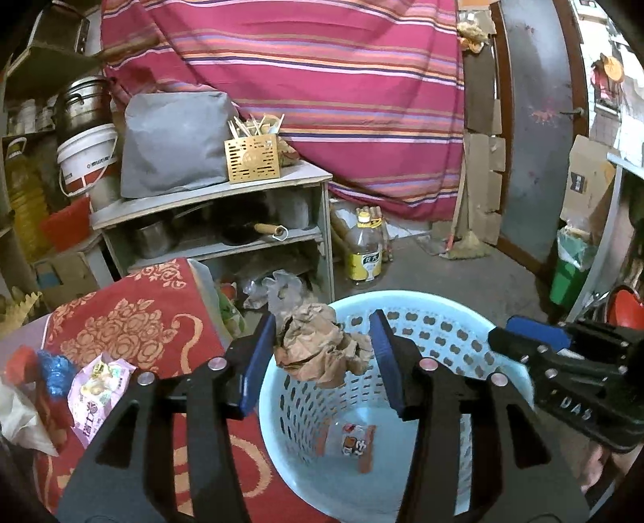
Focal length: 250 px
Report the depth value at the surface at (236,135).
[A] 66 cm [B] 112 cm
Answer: A
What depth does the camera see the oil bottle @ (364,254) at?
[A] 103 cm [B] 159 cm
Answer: A
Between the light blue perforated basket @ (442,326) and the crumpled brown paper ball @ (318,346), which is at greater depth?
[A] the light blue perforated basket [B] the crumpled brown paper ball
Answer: A
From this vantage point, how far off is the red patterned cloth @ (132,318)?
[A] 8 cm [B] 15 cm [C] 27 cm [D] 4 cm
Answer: C
